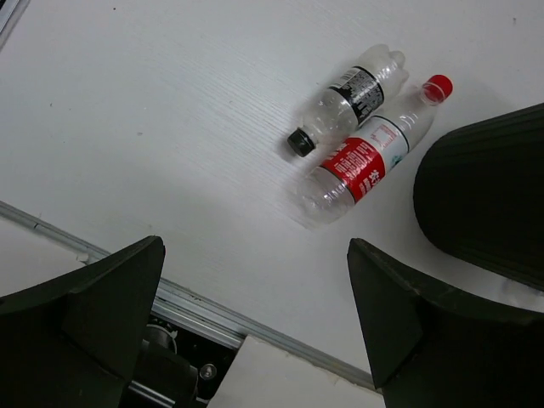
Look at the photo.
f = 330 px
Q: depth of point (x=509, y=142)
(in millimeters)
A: It's roughly 317 millimeters from the lens.
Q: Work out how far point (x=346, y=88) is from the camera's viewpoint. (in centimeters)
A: Roughly 36.1 centimeters.
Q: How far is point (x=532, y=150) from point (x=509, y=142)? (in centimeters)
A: About 3.2 centimeters apart.
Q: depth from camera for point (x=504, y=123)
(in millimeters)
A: 348 millimeters or so.
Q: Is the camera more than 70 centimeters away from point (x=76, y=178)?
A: no
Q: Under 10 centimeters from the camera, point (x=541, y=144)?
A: no
